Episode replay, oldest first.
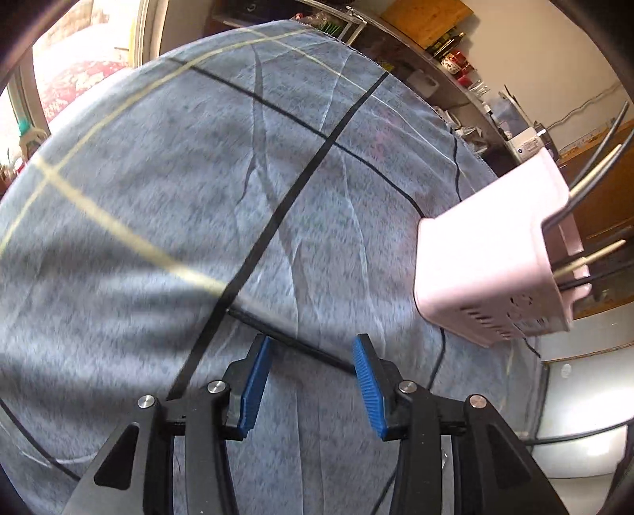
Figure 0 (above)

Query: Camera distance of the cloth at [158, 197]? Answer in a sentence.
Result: From where the picture was taken, the cloth at [158, 197] is about 113 mm away.
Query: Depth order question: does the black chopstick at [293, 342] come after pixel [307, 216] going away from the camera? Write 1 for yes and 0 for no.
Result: 0
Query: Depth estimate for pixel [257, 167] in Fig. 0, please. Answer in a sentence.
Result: Looking through the camera, pixel [257, 167] in Fig. 0 is about 145 mm away.
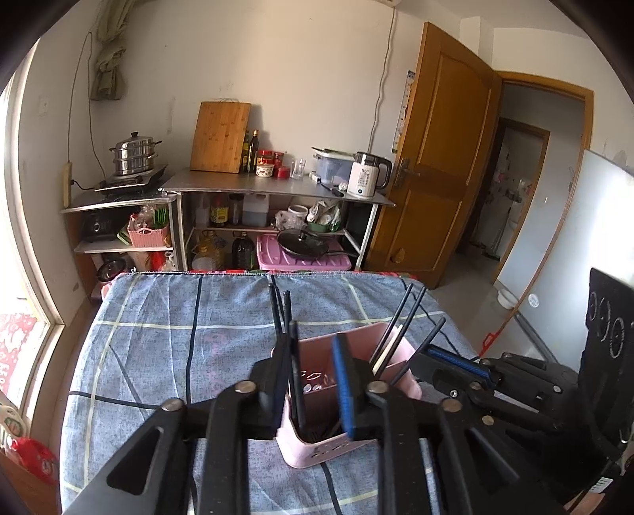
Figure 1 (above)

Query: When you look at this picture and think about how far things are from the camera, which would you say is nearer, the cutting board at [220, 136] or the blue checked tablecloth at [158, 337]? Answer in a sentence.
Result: Of the blue checked tablecloth at [158, 337] and the cutting board at [220, 136], the one nearer the lens is the blue checked tablecloth.
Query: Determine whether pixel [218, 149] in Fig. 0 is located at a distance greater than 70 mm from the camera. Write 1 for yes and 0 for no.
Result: 1
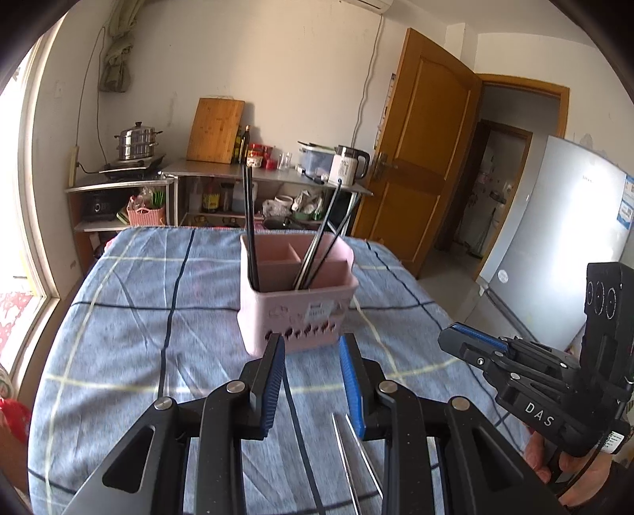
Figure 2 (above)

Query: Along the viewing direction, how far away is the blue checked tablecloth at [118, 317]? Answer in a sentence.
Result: The depth of the blue checked tablecloth at [118, 317] is 291 mm.
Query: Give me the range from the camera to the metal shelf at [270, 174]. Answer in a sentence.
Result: The camera is separated from the metal shelf at [270, 174] by 1297 mm.
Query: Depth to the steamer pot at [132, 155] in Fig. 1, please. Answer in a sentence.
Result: The distance between the lens and the steamer pot at [132, 155] in Fig. 1 is 847 mm.
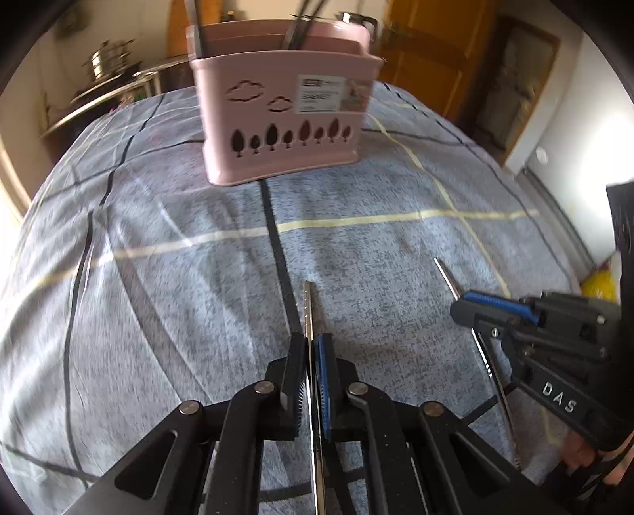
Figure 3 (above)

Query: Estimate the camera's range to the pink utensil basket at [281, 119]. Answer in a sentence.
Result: From the lens, the pink utensil basket at [281, 119] is about 158 mm away.
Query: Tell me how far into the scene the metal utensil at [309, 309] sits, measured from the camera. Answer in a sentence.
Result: The range from the camera to the metal utensil at [309, 309] is 136 mm.
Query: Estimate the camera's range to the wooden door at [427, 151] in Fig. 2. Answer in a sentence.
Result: The wooden door at [427, 151] in Fig. 2 sits 1395 mm from the camera.
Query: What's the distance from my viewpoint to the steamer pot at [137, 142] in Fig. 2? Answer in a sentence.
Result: The distance from the camera to the steamer pot at [137, 142] in Fig. 2 is 914 mm.
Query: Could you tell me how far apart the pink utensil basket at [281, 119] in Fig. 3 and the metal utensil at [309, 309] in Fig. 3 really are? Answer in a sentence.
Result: A straight line from the pink utensil basket at [281, 119] in Fig. 3 to the metal utensil at [309, 309] in Fig. 3 would be 143 mm long.
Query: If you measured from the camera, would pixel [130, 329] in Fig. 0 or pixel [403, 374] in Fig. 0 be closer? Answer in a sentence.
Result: Between pixel [403, 374] in Fig. 0 and pixel [130, 329] in Fig. 0, the nearer to the camera turns out to be pixel [130, 329] in Fig. 0.
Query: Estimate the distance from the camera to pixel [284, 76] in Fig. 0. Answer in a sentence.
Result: The z-distance from the camera to pixel [284, 76] in Fig. 0 is 184 mm.
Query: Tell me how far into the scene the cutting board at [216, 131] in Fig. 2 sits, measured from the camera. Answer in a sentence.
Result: The estimated depth of the cutting board at [216, 131] in Fig. 2 from the camera is 1252 mm.
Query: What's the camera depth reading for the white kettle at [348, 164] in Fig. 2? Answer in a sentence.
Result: Judging by eye, the white kettle at [348, 164] in Fig. 2 is 1241 mm from the camera.
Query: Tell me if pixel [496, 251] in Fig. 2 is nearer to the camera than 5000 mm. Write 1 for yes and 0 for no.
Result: 1
